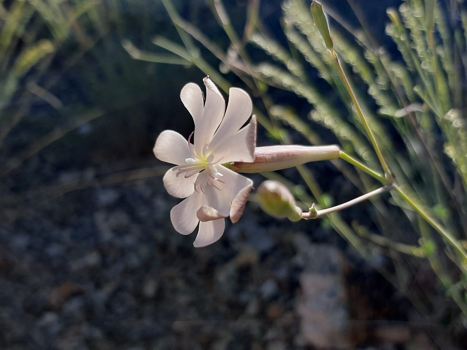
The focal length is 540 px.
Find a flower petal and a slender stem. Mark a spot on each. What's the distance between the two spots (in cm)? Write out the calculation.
Flower petal: at (209, 116), depth ≈ 8.5 cm
Slender stem: at (362, 118), depth ≈ 8.0 cm
Offset in the image plane ≈ 2.3 cm
Depth offset = 8.5 − 8.0 = 0.5 cm
Total distance = √(offset in the image plane² + depth offset²) = √(2.3² + 0.5²) = 2.4 cm
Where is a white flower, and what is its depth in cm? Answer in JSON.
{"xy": [208, 161], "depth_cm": 8.4}
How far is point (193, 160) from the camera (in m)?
0.086
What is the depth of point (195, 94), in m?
0.088
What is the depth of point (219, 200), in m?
0.084
